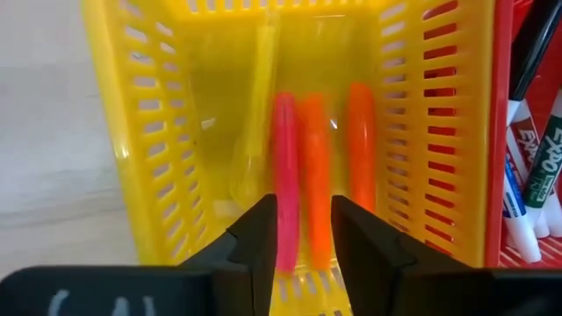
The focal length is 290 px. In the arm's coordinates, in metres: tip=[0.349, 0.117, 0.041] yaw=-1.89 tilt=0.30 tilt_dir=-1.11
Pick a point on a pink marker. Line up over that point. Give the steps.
Pink marker: pixel (283, 175)
Going straight down, the gripper lands at: (296, 196)
Gap right in the image: about -0.005 m
Gap up in the image: about 0.010 m
Image right, in the arm's axes = (cos(yaw), sin(yaw)) = (cos(-1.89), sin(-1.89)) = (-0.314, -0.949)
Image up, in the arm's axes = (-sin(yaw), cos(yaw)) = (0.949, -0.314)
Move = gap right * image right + gap up * image up = -0.005 * (-0.314, -0.949) + 0.010 * (0.949, -0.314) = (0.011, 0.002) m
New position = tip + move = (0.349, 0.117) + (0.011, 0.002) = (0.360, 0.119) m
Length of the move = sqrt(0.011^2 + 0.002^2) = 0.011 m
Already lined up (within 0.02 m)? 0.011 < 0.02, so yes
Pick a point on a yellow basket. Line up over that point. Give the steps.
Yellow basket: pixel (132, 150)
Going straight down, the gripper lands at: (296, 196)
Gap right in the image: about -0.056 m
Gap up in the image: about 0.026 m
Image right, in the arm's axes = (cos(yaw), sin(yaw)) = (cos(-1.89), sin(-1.89)) = (-0.314, -0.949)
Image up, in the arm's axes = (-sin(yaw), cos(yaw)) = (0.949, -0.314)
Move = gap right * image right + gap up * image up = -0.056 * (-0.314, -0.949) + 0.026 * (0.949, -0.314) = (0.042, 0.045) m
New position = tip + move = (0.349, 0.117) + (0.042, 0.045) = (0.391, 0.162) m
Length of the move = sqrt(0.042^2 + 0.045^2) = 0.062 m
Already lined up (within 0.02 m)? 0.062 >= 0.02, so no
